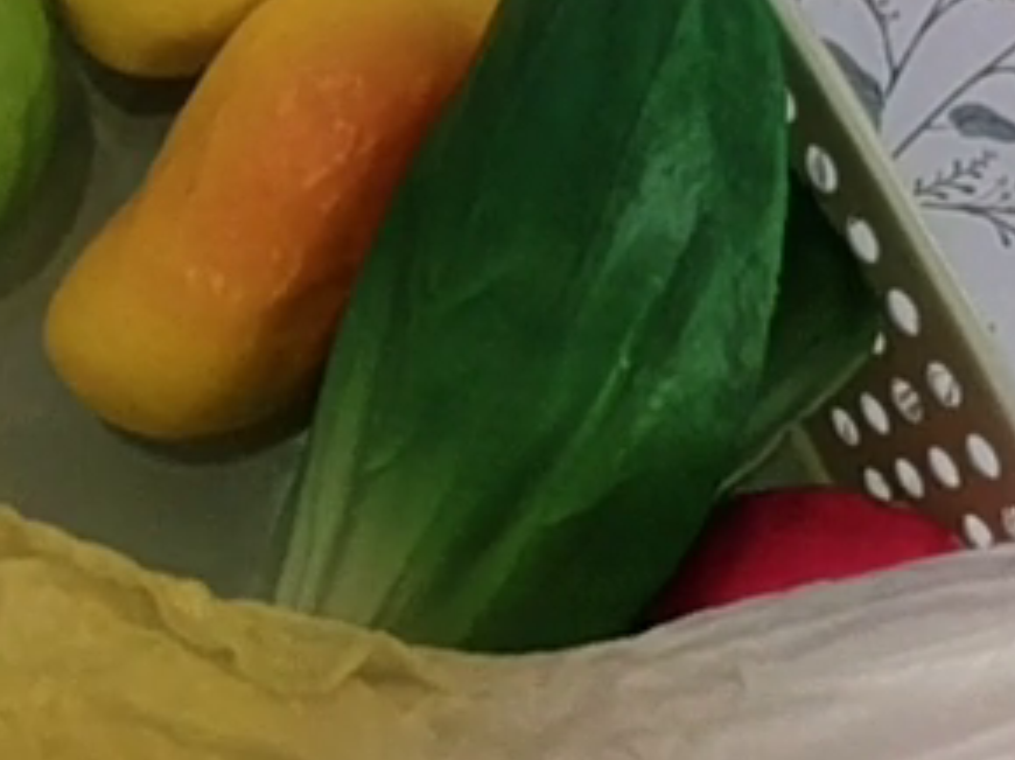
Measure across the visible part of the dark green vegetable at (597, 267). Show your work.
Actual size ≈ 6.4 cm
Edge pixels: (389, 209), (770, 317)
Size in pixels = √((770 - 389)² + (317 - 209)²) = 396 px
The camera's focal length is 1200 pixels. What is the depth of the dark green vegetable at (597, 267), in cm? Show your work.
Depth = focal length × actual size / size in pixels = 1200 × 6.4 / 396 = 19.4 cm
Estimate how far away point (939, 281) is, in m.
0.197
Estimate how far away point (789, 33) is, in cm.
20.5
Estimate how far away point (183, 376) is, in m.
0.208
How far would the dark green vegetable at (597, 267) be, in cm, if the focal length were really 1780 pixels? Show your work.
Depth = focal length × actual size / size in pixels = 1780 × 6.4 / 396 = 28.8 cm
